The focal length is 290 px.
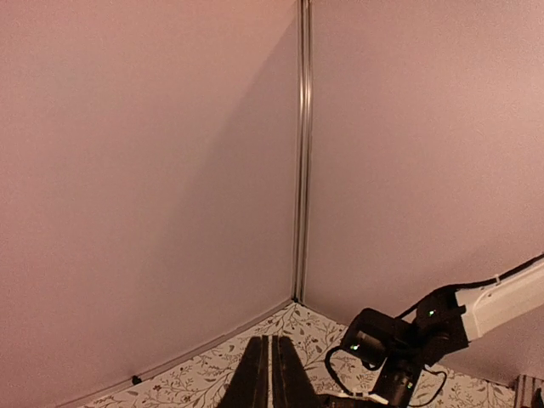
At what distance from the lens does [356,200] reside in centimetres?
74.1

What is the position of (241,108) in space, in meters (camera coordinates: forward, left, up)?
(0.647, 0.064, 0.212)

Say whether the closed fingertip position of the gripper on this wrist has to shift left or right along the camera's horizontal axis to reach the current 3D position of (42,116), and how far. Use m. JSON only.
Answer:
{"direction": "left", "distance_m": 0.365}

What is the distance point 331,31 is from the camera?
693 millimetres

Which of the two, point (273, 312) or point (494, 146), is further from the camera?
point (273, 312)

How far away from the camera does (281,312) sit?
0.82 meters

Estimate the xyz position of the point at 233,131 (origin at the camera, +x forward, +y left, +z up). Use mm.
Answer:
(645, 82, 157)

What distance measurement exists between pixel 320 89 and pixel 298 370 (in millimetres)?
783

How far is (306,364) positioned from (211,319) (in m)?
0.26

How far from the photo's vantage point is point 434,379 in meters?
0.51

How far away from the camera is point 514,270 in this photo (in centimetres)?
27.4

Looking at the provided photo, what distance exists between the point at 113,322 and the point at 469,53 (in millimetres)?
941

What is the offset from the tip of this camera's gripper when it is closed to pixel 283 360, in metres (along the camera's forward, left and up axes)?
(-0.020, -0.004, 0.006)

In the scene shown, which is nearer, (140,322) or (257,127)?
(140,322)

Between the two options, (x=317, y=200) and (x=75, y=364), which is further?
(x=317, y=200)

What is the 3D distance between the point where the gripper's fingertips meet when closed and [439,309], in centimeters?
32.1

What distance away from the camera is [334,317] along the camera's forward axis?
84.8cm

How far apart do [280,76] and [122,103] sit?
42.2cm

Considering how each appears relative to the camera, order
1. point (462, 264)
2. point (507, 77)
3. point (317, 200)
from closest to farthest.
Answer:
point (507, 77), point (462, 264), point (317, 200)

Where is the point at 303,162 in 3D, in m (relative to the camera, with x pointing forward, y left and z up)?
(0.825, -0.099, 0.107)

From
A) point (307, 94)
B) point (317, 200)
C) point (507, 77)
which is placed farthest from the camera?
point (317, 200)

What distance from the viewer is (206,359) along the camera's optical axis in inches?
24.43

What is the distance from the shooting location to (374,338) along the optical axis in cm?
33.8

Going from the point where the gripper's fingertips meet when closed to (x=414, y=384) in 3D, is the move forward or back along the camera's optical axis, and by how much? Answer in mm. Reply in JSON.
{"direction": "forward", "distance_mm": 210}

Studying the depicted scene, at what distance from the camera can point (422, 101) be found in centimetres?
57.0

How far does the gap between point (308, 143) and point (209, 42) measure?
394 millimetres

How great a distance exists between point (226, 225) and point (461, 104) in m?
0.60
